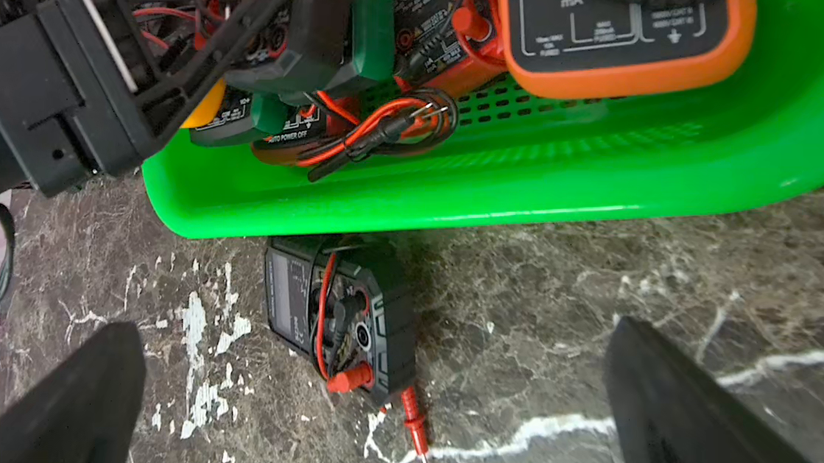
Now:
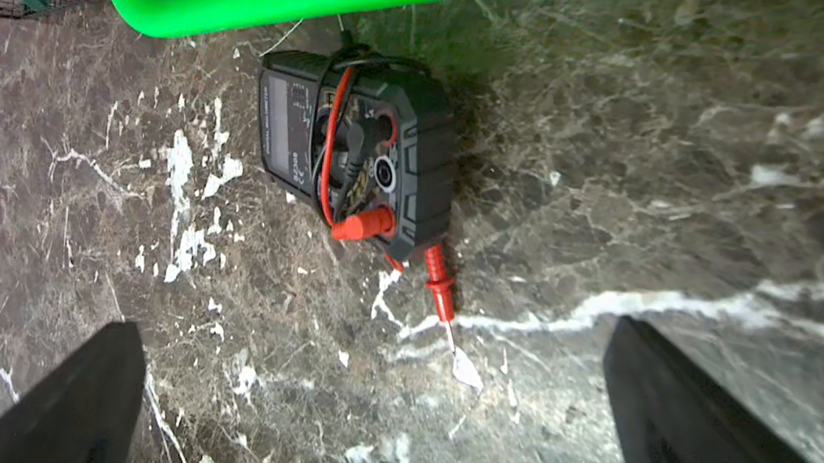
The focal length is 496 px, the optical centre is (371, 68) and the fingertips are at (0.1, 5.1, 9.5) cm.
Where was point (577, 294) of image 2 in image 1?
[515, 422]
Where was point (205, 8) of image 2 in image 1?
[226, 220]
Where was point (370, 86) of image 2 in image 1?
[348, 268]
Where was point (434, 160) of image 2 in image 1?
[398, 323]
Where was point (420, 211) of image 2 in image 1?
[391, 365]
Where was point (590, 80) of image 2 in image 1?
[506, 250]
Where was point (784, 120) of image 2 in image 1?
[626, 280]
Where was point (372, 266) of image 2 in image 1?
[363, 409]
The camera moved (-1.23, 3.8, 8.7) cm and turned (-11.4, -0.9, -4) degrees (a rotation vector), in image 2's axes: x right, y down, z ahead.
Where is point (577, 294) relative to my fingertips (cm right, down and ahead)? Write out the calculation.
Same point in image 1: (515, 422)
Lens distortion: small
Without the rotation = (515, 422) rotated by (11.4, 0.9, 4) degrees = (488, 299)
Parallax in x = 488 − 577 = -89 px
Pixels from centre = 488 − 371 = 117 px
Depth = (focal length × move right − pixels from centre × move ahead) ÷ parallax = (496 × (-1.23) − 117 × 8.7) ÷ (-89) = (-610.08 − 1017.9) ÷ (-89) = -1627.98 ÷ (-89) = 18.3 cm
Right of the camera ≈ 7.6 cm
Down from the camera ≈ 7.8 cm
Offset = (right, down, depth) − fingertips = (7.6, 7.8, 18.3) − (0.1, 5.1, 9.5) = (7.5, 2.7, 8.8) cm
Would the fingertips close on that exact spot? no
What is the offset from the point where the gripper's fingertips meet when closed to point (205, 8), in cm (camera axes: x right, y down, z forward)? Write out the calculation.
Same point in image 1: (226, 220)
Lens distortion: small, but non-square pixels can throw off triangulation
Estimated depth ≈ 18.2 cm
Right of the camera = (x − centre x) × depth ÷ focal length = (205 − 371) × 18.2 ÷ 496 = -6.1 cm
Down from the camera = (y − centre y) × depth ÷ focal length = (8 − 68) × 18.2 ÷ 496 = -2.2 cm
Offset = (right, down, depth) − fingertips = (-6.1, -2.2, 18.2) − (0.1, 5.1, 9.5) = (-6.2, -7.3, 8.7) cm
Would the fingertips close on that exact spot? no
